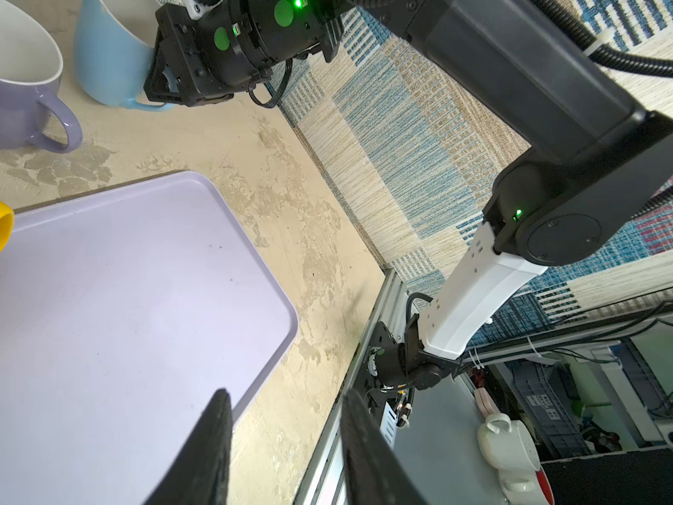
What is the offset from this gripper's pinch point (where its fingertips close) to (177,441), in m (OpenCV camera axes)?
(-0.136, 0.119, 0.158)

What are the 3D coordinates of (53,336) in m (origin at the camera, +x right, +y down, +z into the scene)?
(-0.237, 0.066, 0.206)

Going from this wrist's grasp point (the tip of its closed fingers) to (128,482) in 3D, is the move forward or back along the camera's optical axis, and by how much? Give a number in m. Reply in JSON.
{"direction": "forward", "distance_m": 0.119}

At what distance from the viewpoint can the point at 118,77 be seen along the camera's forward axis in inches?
10.35

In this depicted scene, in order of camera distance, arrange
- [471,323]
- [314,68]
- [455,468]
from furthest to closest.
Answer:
1. [314,68]
2. [455,468]
3. [471,323]

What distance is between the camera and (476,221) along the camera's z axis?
26.91 inches

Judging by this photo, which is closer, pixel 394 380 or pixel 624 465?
pixel 394 380

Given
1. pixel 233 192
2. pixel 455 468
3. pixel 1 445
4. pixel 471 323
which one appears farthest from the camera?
pixel 455 468

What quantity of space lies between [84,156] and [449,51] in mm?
369

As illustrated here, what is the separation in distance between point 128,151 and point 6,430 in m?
0.283

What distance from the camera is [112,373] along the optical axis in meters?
0.230

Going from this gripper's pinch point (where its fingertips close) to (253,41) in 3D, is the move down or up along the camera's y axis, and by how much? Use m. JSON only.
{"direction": "up", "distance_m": 0.209}

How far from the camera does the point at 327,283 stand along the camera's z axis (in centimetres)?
54.1

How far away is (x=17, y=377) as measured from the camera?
0.597 ft

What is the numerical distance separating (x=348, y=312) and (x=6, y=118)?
513 millimetres

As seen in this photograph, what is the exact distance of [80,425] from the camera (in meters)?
0.202

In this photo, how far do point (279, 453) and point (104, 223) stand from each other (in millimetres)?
314

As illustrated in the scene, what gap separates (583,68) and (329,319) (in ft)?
1.348

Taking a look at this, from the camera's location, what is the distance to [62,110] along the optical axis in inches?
8.26

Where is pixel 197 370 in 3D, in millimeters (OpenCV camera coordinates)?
(-152, 119, 291)

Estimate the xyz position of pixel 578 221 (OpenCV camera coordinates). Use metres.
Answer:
(0.201, -0.025, 0.271)

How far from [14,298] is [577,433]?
9.216ft

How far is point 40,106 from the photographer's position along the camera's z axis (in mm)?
206

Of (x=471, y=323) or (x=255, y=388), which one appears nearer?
(x=255, y=388)

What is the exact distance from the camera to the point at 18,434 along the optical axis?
0.174 metres

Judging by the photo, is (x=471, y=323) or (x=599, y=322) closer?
(x=471, y=323)

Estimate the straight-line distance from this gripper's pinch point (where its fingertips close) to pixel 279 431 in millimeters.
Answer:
302
